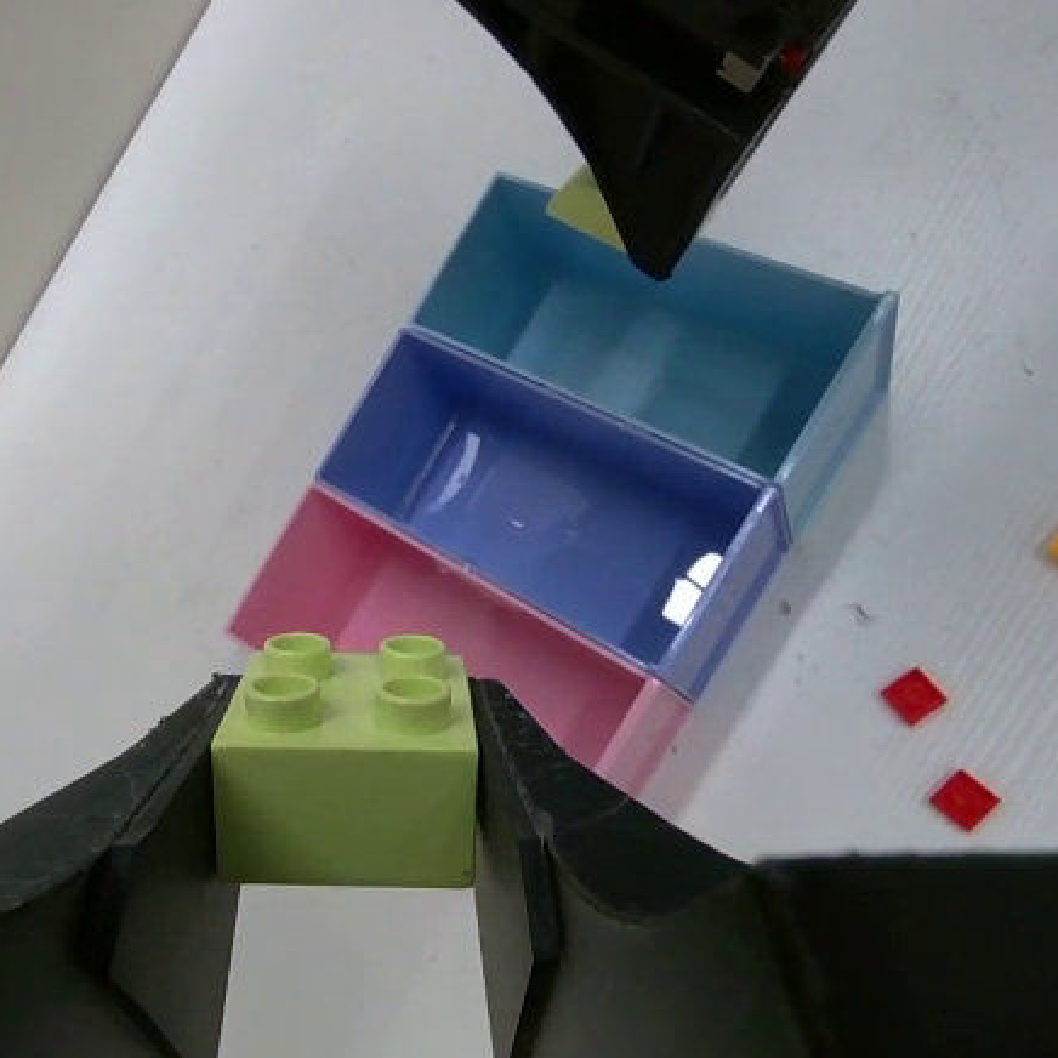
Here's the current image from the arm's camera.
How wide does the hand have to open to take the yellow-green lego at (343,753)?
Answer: 3.1 centimetres.
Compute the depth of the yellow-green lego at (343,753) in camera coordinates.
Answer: 11.2 centimetres.
